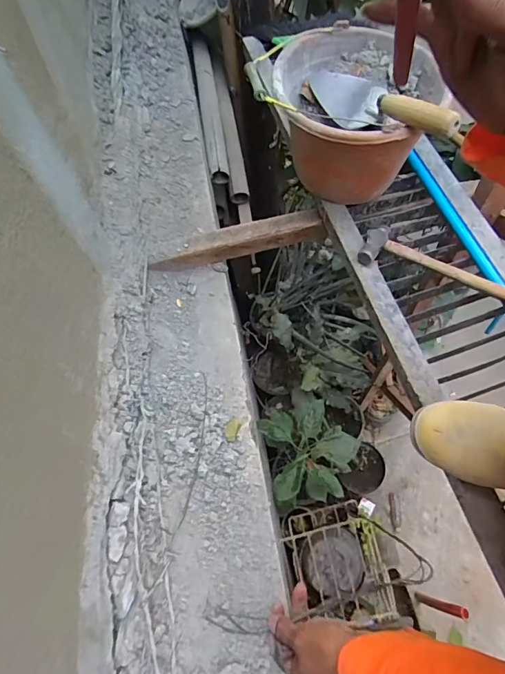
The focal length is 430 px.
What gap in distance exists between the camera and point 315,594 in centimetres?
135.5

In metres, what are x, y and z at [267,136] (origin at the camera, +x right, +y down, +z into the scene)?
(0.056, -0.732, 1.456)

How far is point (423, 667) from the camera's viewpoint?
1.329 ft

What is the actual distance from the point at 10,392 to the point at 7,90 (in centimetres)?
30.4

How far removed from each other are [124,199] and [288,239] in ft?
1.000

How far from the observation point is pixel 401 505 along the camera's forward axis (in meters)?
2.444

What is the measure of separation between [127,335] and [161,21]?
0.962 metres

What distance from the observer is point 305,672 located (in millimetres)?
512

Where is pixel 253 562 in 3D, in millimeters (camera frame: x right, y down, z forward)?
(7, 299, 629)

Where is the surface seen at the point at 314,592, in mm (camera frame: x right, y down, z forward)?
(197, 739, 1362)

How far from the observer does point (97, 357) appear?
1.978 ft

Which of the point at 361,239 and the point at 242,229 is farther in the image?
the point at 242,229

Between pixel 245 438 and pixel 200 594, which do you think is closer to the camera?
pixel 200 594

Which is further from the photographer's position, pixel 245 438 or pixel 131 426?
pixel 245 438

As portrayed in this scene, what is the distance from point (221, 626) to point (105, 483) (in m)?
0.235

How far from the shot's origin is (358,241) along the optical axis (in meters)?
0.692

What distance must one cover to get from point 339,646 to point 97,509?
0.301 m

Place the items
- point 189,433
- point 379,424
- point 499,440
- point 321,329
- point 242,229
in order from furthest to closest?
point 379,424 → point 321,329 → point 242,229 → point 189,433 → point 499,440

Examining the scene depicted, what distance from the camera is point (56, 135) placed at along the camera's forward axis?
0.563 m

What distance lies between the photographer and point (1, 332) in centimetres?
37.7

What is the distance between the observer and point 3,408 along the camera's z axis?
364 mm

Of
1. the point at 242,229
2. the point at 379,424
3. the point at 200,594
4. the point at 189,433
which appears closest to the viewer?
the point at 200,594

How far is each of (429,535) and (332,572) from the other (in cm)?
124.5
